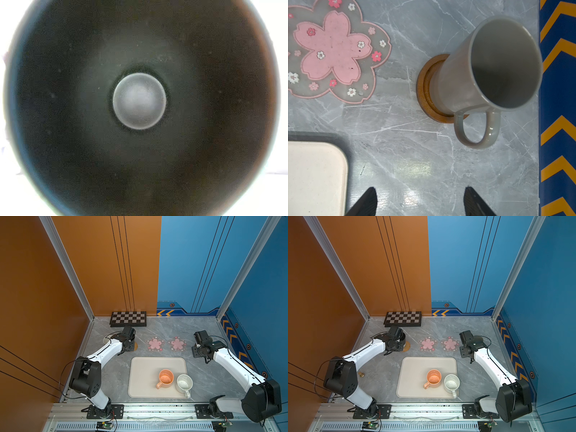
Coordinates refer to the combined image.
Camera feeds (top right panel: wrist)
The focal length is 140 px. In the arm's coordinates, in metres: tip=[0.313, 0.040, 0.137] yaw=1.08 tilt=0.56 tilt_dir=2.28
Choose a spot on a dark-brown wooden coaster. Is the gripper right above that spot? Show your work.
Dark-brown wooden coaster: at (426, 87)
Where the gripper would land: (401, 153)
Offset right in the picture ≈ 0.039 m
Offset up in the picture ≈ 0.097 m
Picture right, in the arm's axes = (cos(yaw), sin(yaw)) = (cos(1.08), sin(1.08)) = (0.471, 0.882)
Picture up, in the arm's axes = (-sin(yaw), cos(yaw)) = (-0.882, 0.471)
Move = offset right × picture right + offset up × picture up = 0.039 × (0.471, 0.882) + 0.097 × (-0.882, 0.471) = (-0.067, 0.080) m
Goal = tip + move = (0.313, 0.040) + (-0.067, 0.080) = (0.246, 0.120) m
Distance to move = √((-0.067)² + 0.080²) = 0.104 m
Lined up (within 0.02 m)? 0.104 ≥ 0.02, so no
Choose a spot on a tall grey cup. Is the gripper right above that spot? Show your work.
Tall grey cup: at (493, 66)
Where the gripper would land: (401, 153)
Offset right in the picture ≈ 0.113 m
Offset up in the picture ≈ 0.113 m
Picture right, in the arm's axes = (cos(yaw), sin(yaw)) = (cos(1.08), sin(1.08)) = (0.471, 0.882)
Picture up, in the arm's axes = (-sin(yaw), cos(yaw)) = (-0.882, 0.471)
Move = offset right × picture right + offset up × picture up = 0.113 × (0.471, 0.882) + 0.113 × (-0.882, 0.471) = (-0.046, 0.153) m
Goal = tip + move = (0.313, 0.040) + (-0.046, 0.153) = (0.267, 0.193) m
Distance to move = √((-0.046)² + 0.153²) = 0.160 m
Lined up (within 0.02 m)? 0.160 ≥ 0.02, so no
